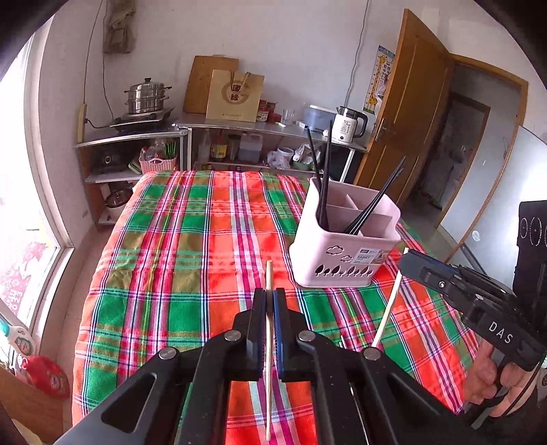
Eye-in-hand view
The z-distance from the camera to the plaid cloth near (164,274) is 28.1 centimetres.
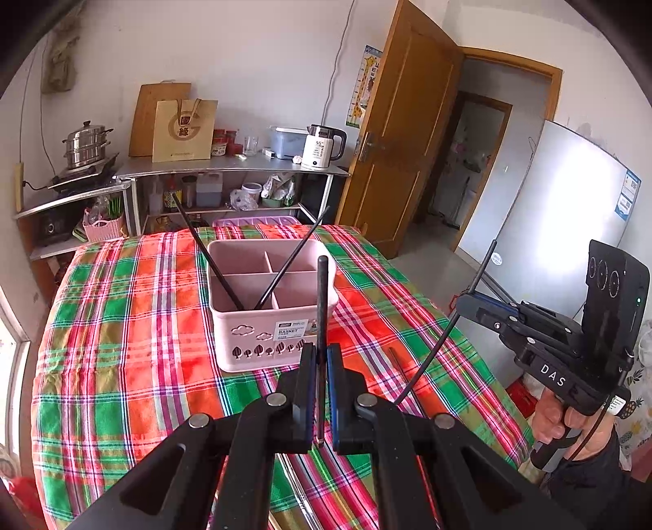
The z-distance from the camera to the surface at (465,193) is 336.3 centimetres.
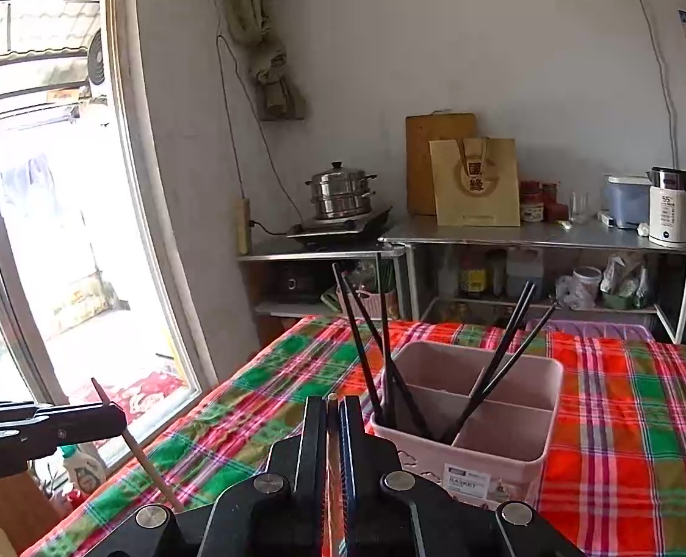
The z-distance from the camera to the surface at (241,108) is 151.6 centimetres.
